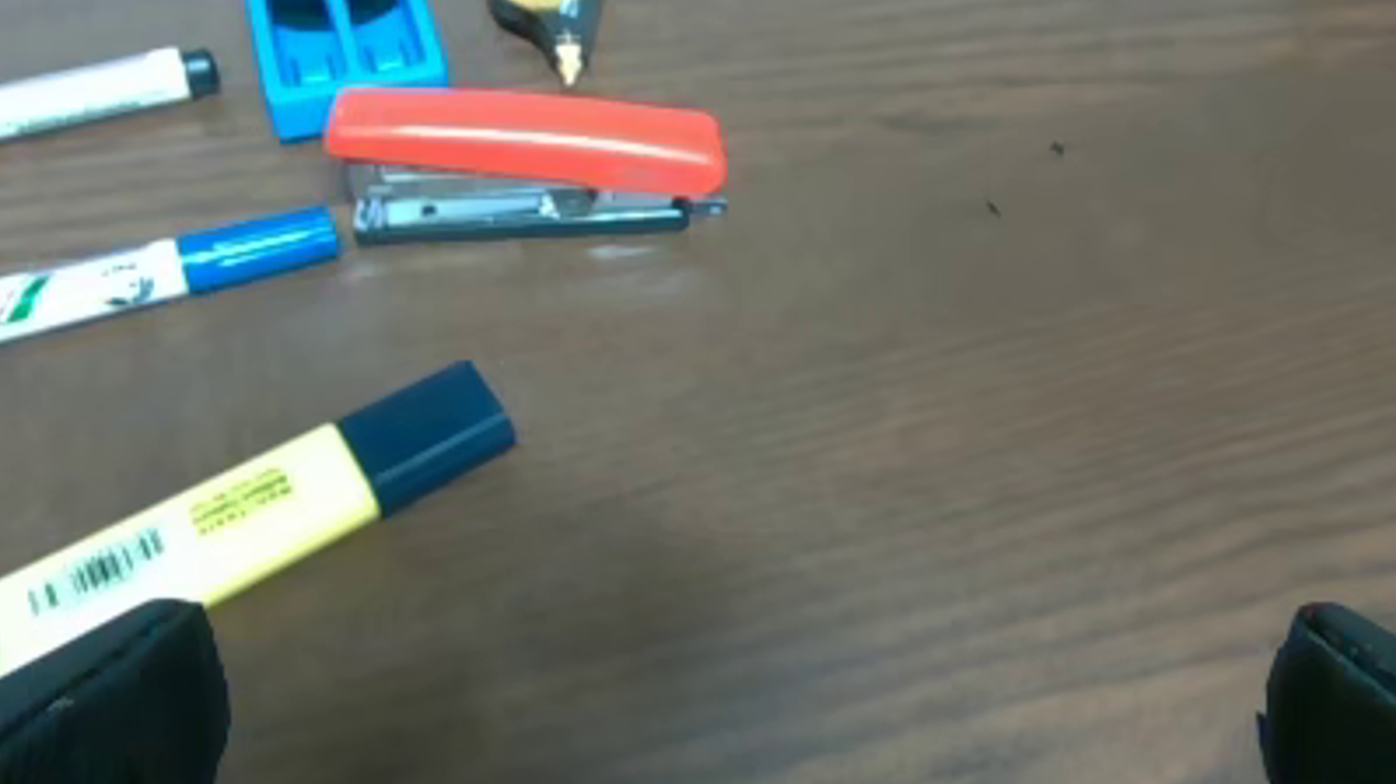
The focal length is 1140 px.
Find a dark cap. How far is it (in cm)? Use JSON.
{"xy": [428, 432], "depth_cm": 25.2}
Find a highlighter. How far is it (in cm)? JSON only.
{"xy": [274, 509], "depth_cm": 23.7}
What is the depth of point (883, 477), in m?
0.27
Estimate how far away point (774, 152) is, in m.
0.35
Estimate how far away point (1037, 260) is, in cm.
32.1
